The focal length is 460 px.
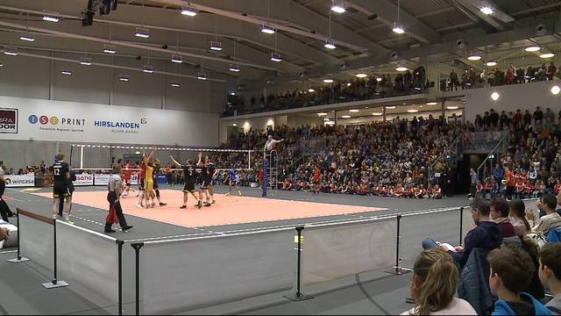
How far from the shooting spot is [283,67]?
1615 inches

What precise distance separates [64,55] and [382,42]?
2576 cm

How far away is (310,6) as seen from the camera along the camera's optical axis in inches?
1096

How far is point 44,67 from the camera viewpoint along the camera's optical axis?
38.2m

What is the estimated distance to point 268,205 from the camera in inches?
764

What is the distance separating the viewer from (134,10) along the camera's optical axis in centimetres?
2711

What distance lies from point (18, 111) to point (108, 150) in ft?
24.3

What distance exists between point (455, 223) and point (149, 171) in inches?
453

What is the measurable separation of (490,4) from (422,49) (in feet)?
29.5

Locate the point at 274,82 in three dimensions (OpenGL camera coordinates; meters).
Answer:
(-0.53, 7.07, -43.16)

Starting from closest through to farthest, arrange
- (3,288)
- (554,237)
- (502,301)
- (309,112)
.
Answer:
1. (502,301)
2. (554,237)
3. (3,288)
4. (309,112)

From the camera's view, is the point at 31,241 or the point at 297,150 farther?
the point at 297,150

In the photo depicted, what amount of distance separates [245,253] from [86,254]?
2.16 meters

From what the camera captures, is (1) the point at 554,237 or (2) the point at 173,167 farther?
(2) the point at 173,167

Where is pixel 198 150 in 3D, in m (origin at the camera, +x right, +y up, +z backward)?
(-7.61, 0.69, -42.97)

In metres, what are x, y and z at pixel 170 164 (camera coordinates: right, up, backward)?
(-9.91, -0.59, -41.72)

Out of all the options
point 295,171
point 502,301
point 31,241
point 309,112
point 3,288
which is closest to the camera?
point 502,301

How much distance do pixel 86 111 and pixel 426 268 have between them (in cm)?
4029

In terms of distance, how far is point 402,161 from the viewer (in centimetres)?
2891

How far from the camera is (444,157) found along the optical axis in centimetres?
2703

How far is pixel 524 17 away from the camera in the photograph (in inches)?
1048

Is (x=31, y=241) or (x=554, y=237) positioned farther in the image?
(x=31, y=241)

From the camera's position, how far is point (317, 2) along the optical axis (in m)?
26.8
